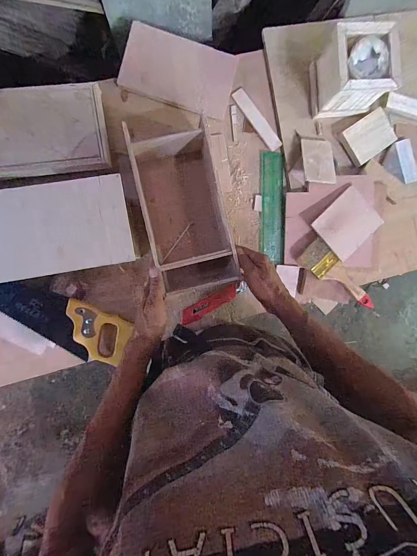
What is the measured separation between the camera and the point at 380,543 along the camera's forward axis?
0.151 metres

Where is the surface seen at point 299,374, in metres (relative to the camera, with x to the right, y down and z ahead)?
(0.114, 0.120, 0.352)

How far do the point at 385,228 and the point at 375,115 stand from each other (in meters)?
0.233

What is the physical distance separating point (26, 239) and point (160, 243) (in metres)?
0.234

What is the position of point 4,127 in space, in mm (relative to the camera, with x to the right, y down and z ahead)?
(-355, -262, 490)

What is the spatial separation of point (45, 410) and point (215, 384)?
144.8cm

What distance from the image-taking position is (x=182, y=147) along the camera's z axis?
53.5 cm

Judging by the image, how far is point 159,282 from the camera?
0.429 m

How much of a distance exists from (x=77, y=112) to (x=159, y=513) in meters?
0.570

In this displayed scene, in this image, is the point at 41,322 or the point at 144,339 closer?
the point at 144,339

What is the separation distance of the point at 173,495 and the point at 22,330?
1.577 ft

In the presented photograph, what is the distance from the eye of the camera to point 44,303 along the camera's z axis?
0.531 m

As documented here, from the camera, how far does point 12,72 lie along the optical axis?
2.238 ft

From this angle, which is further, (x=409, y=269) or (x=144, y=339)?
(x=409, y=269)

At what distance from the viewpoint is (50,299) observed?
533mm

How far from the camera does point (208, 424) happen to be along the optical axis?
0.276m

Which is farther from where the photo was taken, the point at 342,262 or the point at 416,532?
the point at 342,262

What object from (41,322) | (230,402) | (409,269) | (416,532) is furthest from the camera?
(409,269)

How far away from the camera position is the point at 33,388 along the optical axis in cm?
134.6

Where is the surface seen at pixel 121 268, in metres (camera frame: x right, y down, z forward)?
(-0.177, -0.020, 0.574)

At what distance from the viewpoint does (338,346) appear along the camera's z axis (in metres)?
0.392

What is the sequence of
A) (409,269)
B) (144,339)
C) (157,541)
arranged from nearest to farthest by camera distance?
(157,541) → (144,339) → (409,269)
